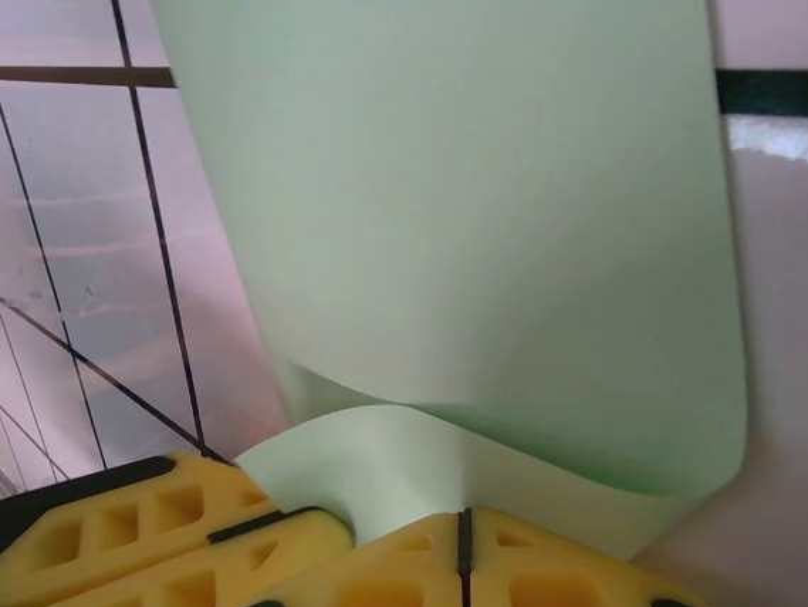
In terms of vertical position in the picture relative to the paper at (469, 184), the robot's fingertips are further down.
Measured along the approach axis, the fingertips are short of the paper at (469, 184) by 9 mm.
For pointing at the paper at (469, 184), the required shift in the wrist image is up.
